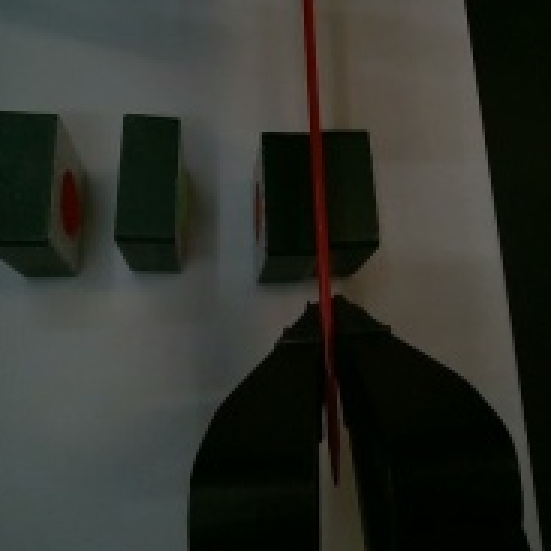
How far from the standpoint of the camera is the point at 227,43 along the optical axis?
0.217 m

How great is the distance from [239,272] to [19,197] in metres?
0.080

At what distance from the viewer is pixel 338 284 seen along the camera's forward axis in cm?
19.7

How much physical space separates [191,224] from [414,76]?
12.0cm

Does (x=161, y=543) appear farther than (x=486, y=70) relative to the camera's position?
No

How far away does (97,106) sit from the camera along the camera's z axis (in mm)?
207

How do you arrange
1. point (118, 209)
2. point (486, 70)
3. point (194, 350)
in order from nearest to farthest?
1. point (118, 209)
2. point (194, 350)
3. point (486, 70)

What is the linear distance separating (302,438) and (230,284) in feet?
0.394

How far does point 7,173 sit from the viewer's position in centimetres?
16.0

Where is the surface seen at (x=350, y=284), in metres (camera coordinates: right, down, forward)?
(0.032, 0.003, 0.197)

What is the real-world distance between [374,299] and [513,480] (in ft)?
0.422

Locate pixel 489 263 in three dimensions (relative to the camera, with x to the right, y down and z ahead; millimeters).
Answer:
(97, -4, 203)

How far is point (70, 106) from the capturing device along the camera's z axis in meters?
0.206

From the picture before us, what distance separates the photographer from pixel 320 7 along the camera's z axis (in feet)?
0.738

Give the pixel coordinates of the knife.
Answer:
(320, 179)

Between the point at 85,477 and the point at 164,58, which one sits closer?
the point at 85,477

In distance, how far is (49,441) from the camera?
0.179 meters

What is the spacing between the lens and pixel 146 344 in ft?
0.616
